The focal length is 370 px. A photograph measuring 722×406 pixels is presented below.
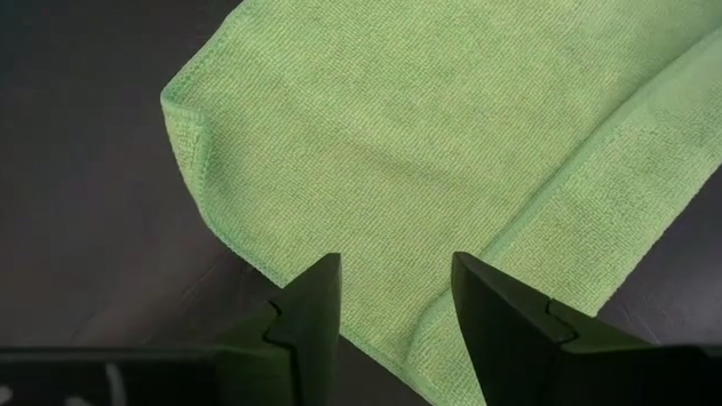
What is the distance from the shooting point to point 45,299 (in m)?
0.172

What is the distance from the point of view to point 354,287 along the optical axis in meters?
0.172

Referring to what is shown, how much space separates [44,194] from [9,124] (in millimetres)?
34

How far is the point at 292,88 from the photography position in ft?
0.554

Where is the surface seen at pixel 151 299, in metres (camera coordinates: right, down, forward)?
(-0.101, 0.046, 0.177)

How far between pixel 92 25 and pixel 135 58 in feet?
0.076

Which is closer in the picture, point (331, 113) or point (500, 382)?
point (500, 382)

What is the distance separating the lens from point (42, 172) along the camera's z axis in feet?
0.555

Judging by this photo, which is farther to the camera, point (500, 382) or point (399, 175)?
point (399, 175)

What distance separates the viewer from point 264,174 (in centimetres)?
17.0

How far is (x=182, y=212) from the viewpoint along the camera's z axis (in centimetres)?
17.6

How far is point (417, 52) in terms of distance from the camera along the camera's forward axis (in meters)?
0.177

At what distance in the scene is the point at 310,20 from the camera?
17.2 centimetres

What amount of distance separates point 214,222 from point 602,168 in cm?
18.3

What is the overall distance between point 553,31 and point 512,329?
0.172 m

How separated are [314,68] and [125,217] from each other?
0.371 feet

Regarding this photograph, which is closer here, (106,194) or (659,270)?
(106,194)

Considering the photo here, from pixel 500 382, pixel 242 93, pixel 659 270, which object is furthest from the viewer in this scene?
pixel 659 270

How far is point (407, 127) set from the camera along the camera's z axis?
175 millimetres

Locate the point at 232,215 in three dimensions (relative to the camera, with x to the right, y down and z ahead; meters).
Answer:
(-0.058, 0.006, 0.169)

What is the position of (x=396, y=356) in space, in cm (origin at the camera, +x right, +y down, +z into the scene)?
(1.7, 7.1, 17.1)

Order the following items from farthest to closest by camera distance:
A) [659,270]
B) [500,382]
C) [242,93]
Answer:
[659,270] → [242,93] → [500,382]

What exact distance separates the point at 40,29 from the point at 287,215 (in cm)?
13.8
